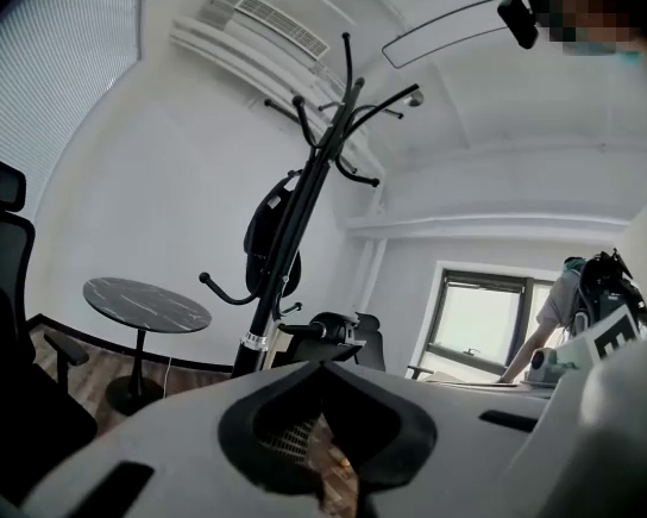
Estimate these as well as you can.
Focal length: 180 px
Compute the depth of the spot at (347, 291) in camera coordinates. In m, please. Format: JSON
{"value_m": 2.14}
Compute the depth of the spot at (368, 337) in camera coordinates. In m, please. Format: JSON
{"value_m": 1.44}
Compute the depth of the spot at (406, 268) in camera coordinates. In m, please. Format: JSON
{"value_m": 1.95}
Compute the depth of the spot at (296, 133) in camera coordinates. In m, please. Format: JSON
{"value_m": 1.91}
